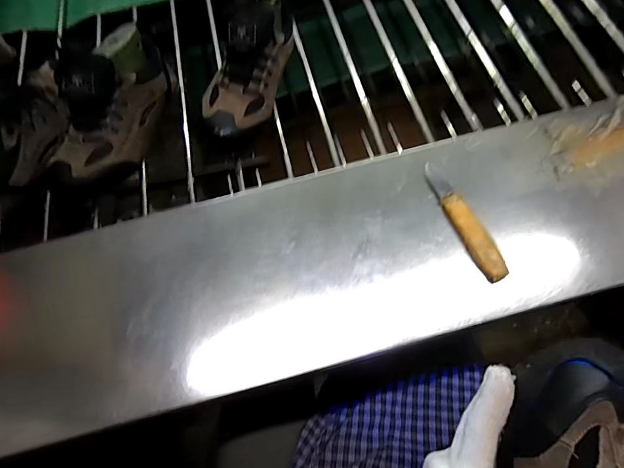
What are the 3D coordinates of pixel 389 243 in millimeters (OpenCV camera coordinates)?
(91, 11, 443)

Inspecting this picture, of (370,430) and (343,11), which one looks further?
(343,11)

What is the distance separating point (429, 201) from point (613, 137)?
0.255 m

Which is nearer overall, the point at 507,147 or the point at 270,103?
the point at 507,147

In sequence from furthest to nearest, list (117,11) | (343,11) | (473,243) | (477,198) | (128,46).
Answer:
(343,11) > (117,11) > (128,46) > (477,198) > (473,243)

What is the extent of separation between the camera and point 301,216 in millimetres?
460

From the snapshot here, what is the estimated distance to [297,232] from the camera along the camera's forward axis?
45.6 centimetres

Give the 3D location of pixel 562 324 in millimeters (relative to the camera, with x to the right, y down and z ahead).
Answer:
(691, 251, 1034)

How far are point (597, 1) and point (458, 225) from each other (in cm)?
52.7

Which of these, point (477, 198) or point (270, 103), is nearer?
point (477, 198)

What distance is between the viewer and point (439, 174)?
0.471 meters

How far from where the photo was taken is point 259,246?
45.1cm

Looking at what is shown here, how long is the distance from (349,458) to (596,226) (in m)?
0.412

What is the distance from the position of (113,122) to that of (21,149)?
0.429ft

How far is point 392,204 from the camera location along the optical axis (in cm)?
46.0

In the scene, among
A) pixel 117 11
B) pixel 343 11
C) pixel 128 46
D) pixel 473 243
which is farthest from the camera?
pixel 343 11

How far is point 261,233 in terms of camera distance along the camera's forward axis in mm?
455

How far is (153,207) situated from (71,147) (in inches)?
11.05

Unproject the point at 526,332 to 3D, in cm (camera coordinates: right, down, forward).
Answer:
(59.3, 27.2, 103.3)

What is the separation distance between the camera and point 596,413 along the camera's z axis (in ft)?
0.861

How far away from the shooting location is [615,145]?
473 mm

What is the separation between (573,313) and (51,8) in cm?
145.4

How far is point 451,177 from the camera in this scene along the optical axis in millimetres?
471
